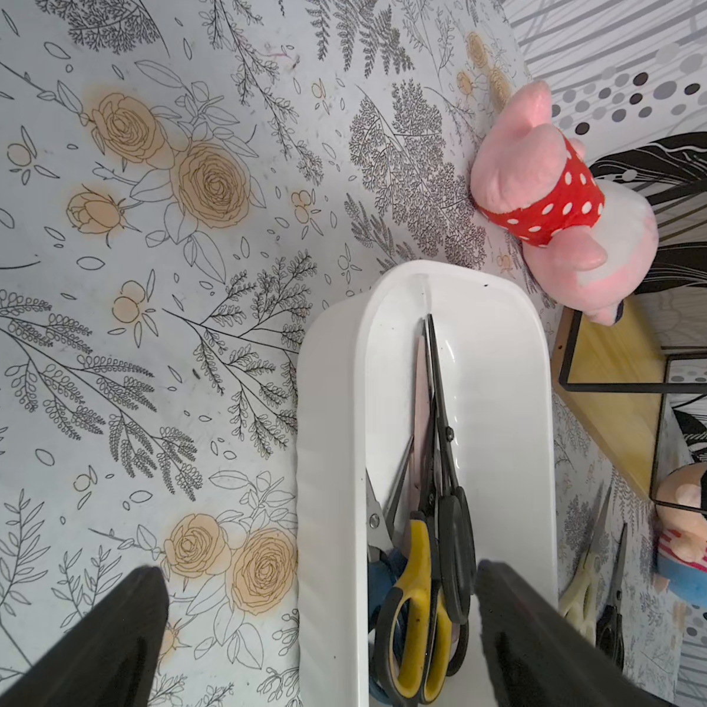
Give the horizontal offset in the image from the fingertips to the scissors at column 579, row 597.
25.1 cm right, approximately.
